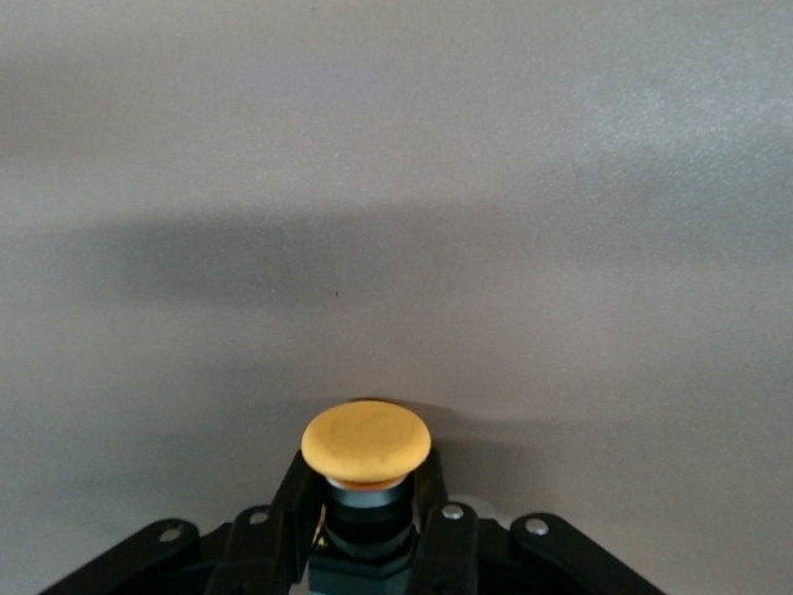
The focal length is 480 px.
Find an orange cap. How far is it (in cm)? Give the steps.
Pixel: (368, 444)
Edges: (301, 444), (431, 444)
Size in pixels = 431 - 301 = 130 px
Real size ≈ 3.8 cm
Distance = focal length · real size / size in pixels = 480 · 3.8 / 130 = 14.0 cm
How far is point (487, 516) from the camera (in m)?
0.159
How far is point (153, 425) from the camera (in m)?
0.175
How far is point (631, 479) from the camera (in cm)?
14.9
